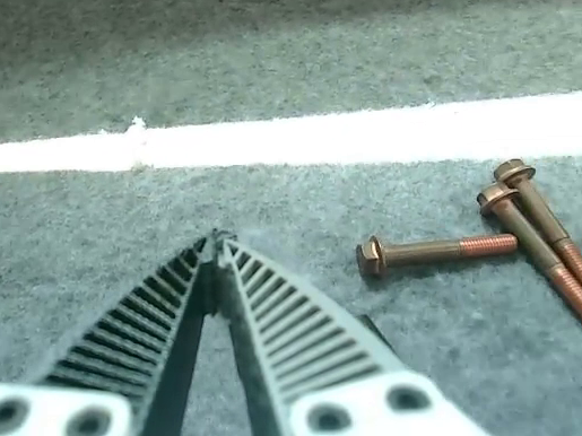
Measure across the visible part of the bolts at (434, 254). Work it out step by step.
Actual size: about 7.4 cm
Edge pixels: (357, 256), (510, 253)
Size in the image = sqrt((510 - 357)^2 + (256 - 253)^2) = 153 px
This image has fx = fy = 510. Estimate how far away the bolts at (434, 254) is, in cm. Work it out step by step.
Depth = focal length * actual size / size in the image = 510 * 7.4 / 153 = 24.7 cm
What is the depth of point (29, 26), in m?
0.401
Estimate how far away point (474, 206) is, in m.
0.262
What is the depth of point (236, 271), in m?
0.110
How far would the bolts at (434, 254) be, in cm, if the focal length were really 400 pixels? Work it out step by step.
Depth = focal length * actual size / size in the image = 400 * 7.4 / 153 = 19.3 cm
